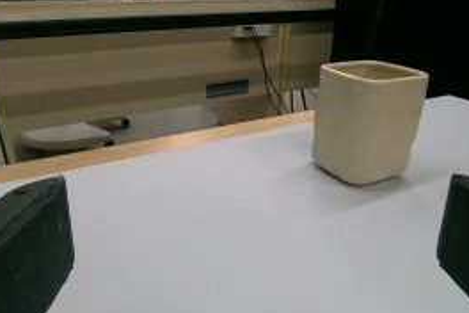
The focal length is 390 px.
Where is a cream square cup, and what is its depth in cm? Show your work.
Location: (368, 120)
Edge pixels: (315, 114), (416, 131)
Apparent size = √((416 − 315)² + (131 − 114)²) = 102 px
Real size ≈ 9.8 cm
Distance from the camera = focal length × real size / apparent size = 390 × 9.8 / 102 = 37.5 cm
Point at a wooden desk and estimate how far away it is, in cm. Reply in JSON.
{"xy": [130, 52], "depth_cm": 142.9}
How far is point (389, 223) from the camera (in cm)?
32.8
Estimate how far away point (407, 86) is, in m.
0.35
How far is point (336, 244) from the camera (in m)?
0.30
